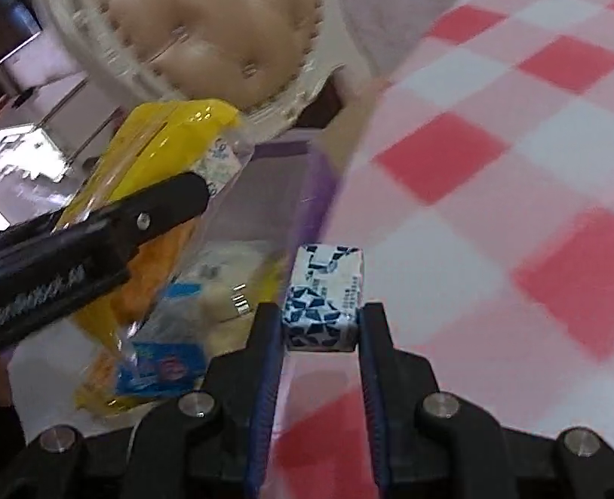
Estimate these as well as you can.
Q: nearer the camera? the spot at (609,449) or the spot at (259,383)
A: The spot at (609,449)
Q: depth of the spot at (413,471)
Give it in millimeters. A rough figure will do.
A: 70 mm
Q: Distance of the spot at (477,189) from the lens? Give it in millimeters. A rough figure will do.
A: 202 mm
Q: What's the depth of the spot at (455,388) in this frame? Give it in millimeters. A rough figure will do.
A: 149 mm
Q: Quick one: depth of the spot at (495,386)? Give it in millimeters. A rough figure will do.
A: 143 mm
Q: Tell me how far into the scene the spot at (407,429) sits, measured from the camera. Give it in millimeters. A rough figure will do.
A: 79 mm
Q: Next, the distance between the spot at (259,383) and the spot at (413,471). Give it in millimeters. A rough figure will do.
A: 36 mm
